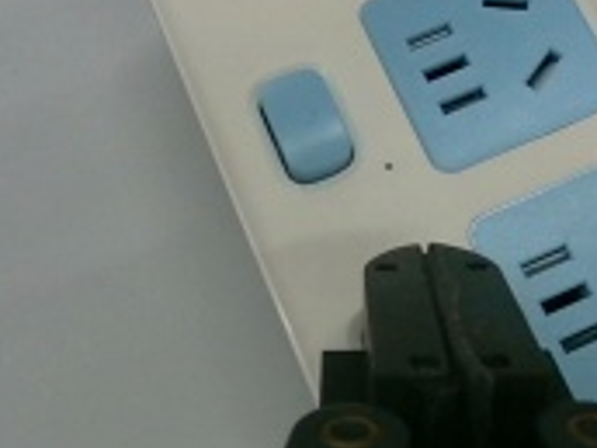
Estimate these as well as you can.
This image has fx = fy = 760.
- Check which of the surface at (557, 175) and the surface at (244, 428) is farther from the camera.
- Between the surface at (244, 428) and the surface at (557, 175), the one that lies farther from the camera is the surface at (244, 428).
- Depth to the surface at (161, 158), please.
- Measured from the camera, the surface at (161, 158) is 15.7 cm away.
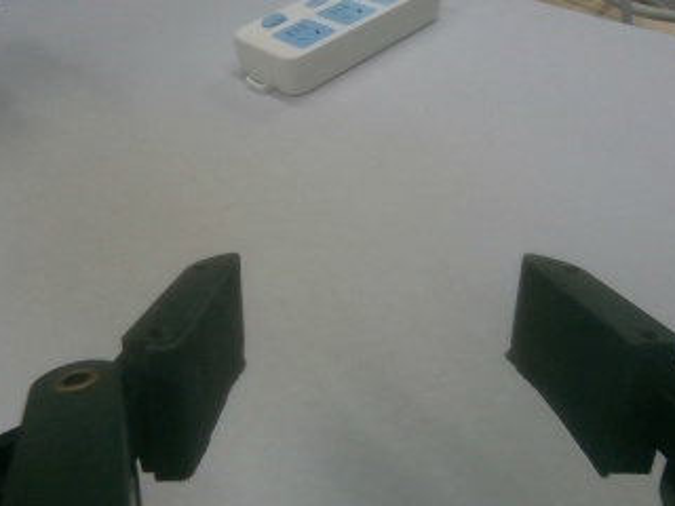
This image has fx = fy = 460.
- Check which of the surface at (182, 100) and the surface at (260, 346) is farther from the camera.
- Between the surface at (260, 346) and the surface at (182, 100), the one that lies farther from the camera is the surface at (182, 100).
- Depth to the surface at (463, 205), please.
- Measured from the camera, the surface at (463, 205) is 23.8 cm away.
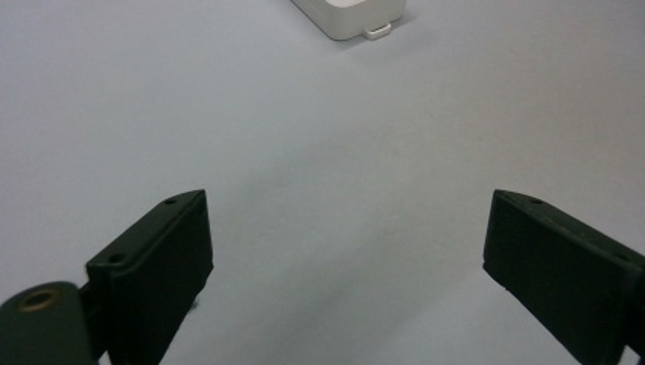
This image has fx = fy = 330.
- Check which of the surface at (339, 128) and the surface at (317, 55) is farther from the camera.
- Between the surface at (317, 55) and the surface at (339, 128), the one that lies farther from the camera is the surface at (317, 55).
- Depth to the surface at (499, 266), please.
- Measured from the camera, the surface at (499, 266) is 9.2 cm away.
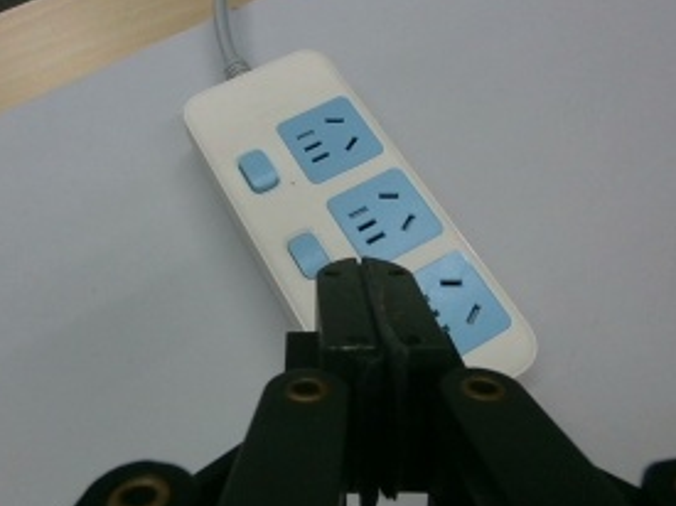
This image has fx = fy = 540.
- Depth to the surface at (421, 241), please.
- Measured from the camera, the surface at (421, 241) is 20.1 cm away.
